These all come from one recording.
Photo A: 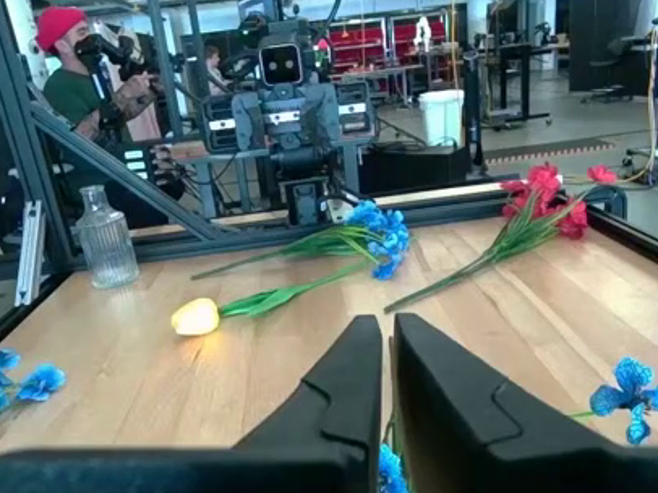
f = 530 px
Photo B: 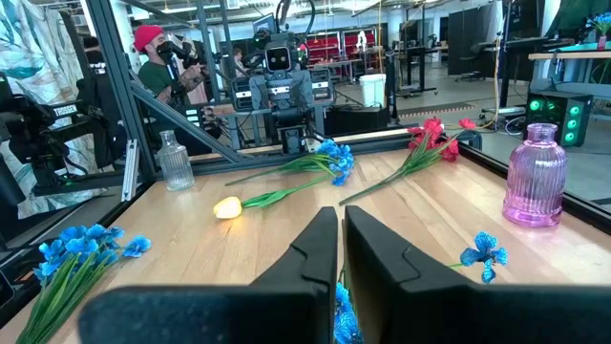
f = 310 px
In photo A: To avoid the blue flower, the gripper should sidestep right.
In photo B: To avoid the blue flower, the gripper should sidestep right.
